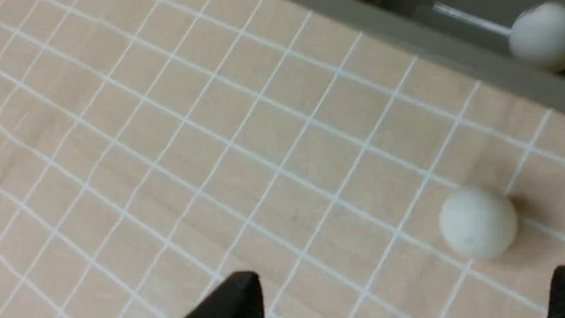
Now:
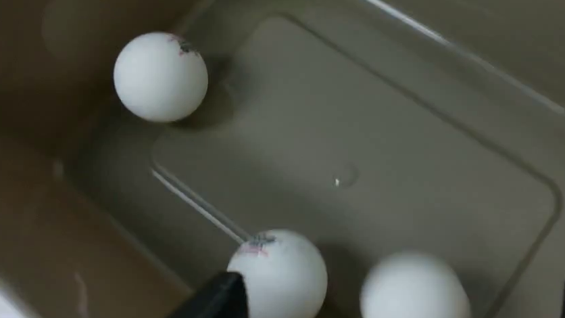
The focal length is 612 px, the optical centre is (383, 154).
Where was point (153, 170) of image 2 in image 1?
[434, 5]
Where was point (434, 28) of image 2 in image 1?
out of view
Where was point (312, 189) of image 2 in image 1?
out of view
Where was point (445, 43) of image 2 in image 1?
out of view
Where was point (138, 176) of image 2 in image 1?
[422, 13]
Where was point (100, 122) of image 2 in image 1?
out of view
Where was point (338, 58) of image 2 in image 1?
out of view
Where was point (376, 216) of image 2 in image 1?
out of view
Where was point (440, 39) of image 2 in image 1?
out of view
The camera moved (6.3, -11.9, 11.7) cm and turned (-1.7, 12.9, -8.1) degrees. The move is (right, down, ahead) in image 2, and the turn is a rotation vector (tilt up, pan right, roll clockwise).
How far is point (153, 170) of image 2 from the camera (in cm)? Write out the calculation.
Same point in image 1: (434, 5)
Lens distortion: small
With the camera's turn undone = (434, 5) rotated by (1.7, -12.9, 8.1) degrees = (318, -16)
Disparity in y = -16 − 170 = -186 px
Pixels from centre = -16 − 154 = -170 px
Depth = (focal length × move down − pixels from centre × move ahead) / disparity = (612 × (-11.9) − (-170) × 11.7) / (-186) = (-7282.8 − (-1989)) / (-186) = -5293.8 / (-186) = 28.5 cm
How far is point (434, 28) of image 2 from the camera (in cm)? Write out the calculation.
Same point in image 1: out of view, so can't triangulate
Depth ≈ 29.9 cm
